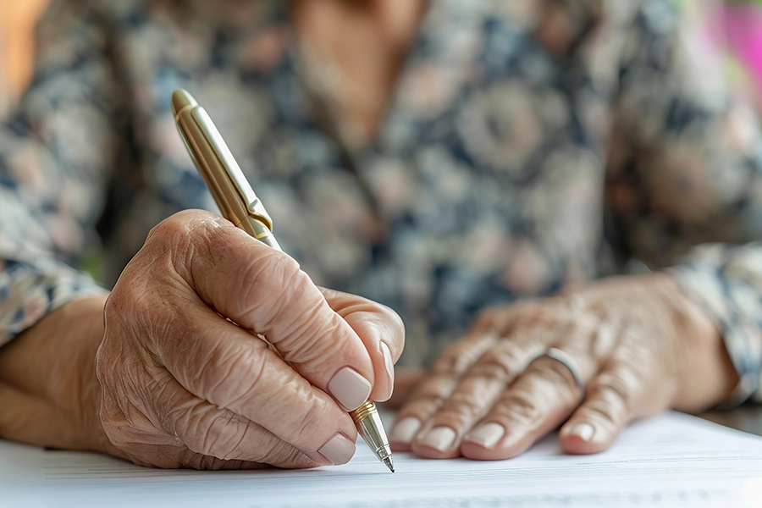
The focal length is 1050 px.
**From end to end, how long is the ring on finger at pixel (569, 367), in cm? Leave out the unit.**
2.0

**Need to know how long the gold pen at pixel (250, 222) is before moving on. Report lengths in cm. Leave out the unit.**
13.1

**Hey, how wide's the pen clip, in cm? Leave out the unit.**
0.4

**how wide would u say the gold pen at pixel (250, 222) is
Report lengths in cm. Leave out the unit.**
1.0

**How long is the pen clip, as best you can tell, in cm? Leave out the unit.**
4.4

